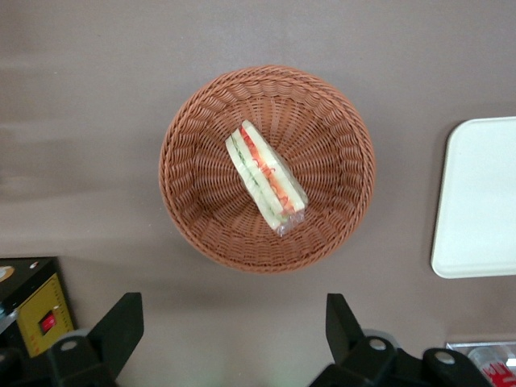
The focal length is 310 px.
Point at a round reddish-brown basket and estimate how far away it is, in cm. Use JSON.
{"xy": [189, 201], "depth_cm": 46.5}
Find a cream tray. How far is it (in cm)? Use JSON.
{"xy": [479, 201], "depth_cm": 49.2}
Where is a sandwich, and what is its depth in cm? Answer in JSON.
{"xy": [265, 178], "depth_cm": 38.3}
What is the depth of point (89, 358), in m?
0.097
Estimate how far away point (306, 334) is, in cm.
58.5
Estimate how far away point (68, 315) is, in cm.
54.8
